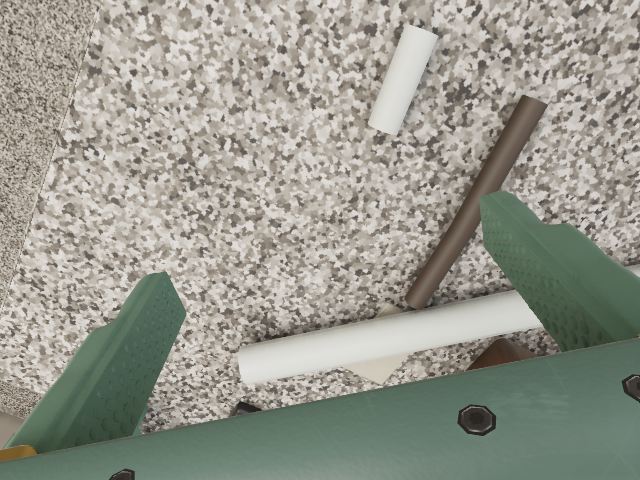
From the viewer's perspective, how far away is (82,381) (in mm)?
106

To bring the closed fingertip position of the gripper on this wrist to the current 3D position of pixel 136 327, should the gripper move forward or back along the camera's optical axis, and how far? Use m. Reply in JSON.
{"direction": "back", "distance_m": 0.025}

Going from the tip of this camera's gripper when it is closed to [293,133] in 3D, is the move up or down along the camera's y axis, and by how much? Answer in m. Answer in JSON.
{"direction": "up", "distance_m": 0.090}

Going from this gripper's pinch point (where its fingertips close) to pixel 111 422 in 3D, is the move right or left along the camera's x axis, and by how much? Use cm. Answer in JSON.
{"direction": "left", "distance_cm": 5.3}

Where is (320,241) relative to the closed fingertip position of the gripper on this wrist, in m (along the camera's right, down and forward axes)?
(-0.001, -0.005, 0.223)

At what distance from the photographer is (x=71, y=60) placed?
1.03 metres

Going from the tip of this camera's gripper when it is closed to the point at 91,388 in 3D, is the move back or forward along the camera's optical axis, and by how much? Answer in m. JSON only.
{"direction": "back", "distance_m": 0.049}

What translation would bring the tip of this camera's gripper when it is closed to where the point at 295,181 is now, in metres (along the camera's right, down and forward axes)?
(-0.021, -0.055, 0.199)

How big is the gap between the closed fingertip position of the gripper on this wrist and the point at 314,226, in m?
0.22

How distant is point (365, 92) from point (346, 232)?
0.382ft

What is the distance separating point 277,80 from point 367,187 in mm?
109

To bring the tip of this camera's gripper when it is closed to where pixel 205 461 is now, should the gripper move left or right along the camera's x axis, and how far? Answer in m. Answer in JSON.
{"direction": "left", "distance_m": 0.017}

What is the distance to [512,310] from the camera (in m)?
0.37

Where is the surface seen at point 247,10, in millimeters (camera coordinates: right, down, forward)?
(-50, -158, 296)

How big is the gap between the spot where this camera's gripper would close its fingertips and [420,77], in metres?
0.20

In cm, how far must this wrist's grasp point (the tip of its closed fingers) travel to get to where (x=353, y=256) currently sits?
23.2

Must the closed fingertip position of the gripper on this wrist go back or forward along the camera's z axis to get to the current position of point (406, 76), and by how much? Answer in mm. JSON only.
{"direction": "forward", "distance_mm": 140}

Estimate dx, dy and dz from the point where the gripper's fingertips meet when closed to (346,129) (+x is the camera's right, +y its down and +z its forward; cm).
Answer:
(1.9, -9.2, 18.0)

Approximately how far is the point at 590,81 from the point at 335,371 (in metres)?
0.34

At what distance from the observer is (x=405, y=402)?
0.199 feet
